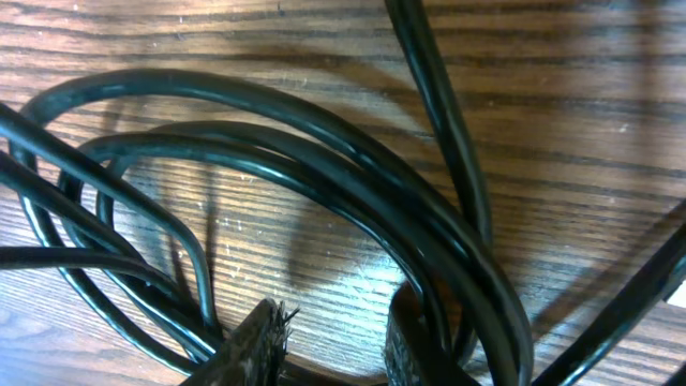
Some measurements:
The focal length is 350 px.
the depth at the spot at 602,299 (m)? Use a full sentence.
The camera sees the spot at 602,299 at a depth of 0.074m.

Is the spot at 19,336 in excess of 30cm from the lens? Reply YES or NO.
NO

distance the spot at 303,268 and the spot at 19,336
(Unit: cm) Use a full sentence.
Going straight from the spot at 303,268 to the spot at 19,336 covers 21.5cm.

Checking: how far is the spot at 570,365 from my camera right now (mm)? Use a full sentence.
The z-distance from the camera to the spot at 570,365 is 81mm.

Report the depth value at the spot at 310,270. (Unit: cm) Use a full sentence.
In camera coordinates, the spot at 310,270 has a depth of 9.9cm.

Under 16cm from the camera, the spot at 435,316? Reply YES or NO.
YES

